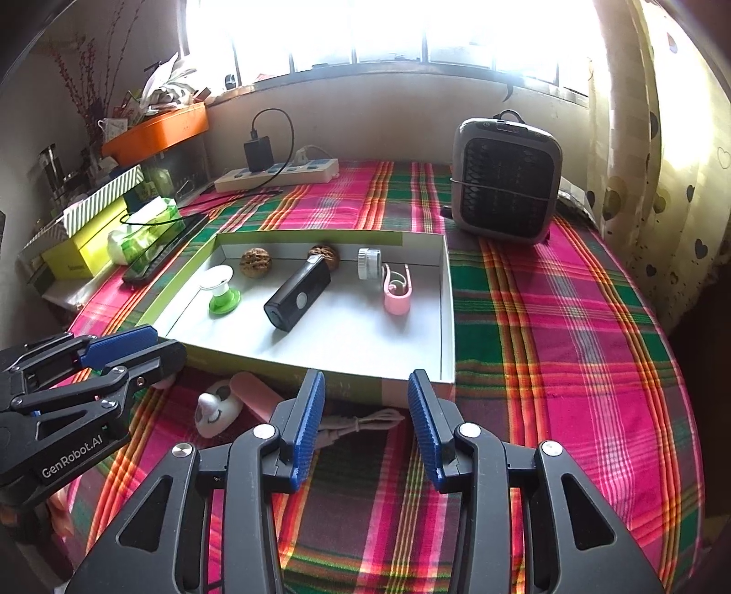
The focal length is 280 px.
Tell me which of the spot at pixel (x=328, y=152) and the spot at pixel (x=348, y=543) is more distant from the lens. The spot at pixel (x=328, y=152)
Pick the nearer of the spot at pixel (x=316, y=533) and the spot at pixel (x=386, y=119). The spot at pixel (x=316, y=533)
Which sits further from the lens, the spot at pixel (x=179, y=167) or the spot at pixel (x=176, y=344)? The spot at pixel (x=179, y=167)
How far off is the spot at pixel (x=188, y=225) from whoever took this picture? 360 millimeters
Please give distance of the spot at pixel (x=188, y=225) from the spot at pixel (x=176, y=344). 318 millimeters
